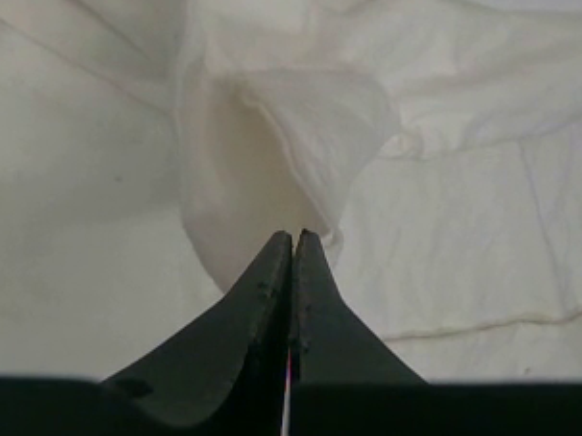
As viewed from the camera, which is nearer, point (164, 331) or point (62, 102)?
point (62, 102)

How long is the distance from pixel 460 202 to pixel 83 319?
0.21 m

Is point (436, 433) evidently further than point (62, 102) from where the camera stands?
No

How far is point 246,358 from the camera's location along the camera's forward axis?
0.09 metres

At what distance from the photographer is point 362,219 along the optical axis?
379 mm

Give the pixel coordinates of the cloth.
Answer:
(266,125)

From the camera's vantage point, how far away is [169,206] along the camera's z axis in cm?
31.8

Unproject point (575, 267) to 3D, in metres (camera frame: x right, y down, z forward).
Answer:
(0.185, 0.032, 0.485)

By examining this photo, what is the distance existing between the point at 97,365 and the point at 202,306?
0.164 feet

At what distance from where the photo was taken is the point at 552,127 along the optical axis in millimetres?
453

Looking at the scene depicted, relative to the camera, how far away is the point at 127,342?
316mm

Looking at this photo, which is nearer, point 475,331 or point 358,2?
point 358,2

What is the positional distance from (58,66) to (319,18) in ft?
0.41

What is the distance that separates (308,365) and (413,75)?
0.32 m

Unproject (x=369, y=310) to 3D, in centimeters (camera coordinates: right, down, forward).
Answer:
(4.1, 4.7, 39.5)

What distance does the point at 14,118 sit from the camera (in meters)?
0.28

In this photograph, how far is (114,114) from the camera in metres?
0.30

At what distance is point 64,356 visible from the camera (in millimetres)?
302
